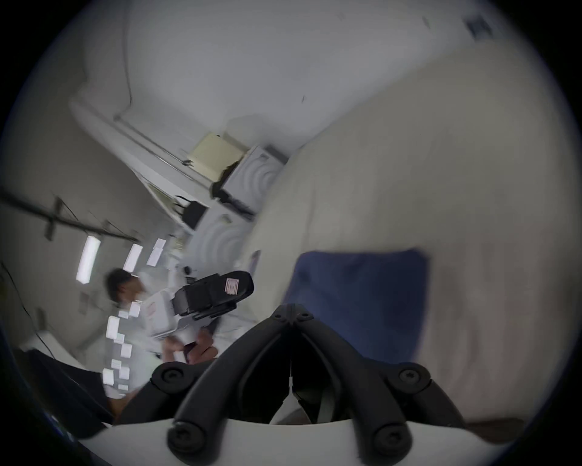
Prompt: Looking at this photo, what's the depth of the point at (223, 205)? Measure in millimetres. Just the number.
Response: 1220

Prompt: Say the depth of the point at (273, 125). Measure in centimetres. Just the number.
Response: 129.5

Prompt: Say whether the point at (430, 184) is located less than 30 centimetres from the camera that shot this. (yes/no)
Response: Yes

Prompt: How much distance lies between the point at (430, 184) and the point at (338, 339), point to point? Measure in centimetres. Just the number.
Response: 24.6

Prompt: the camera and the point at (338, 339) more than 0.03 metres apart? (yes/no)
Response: Yes

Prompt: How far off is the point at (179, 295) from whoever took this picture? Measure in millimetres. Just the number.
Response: 206

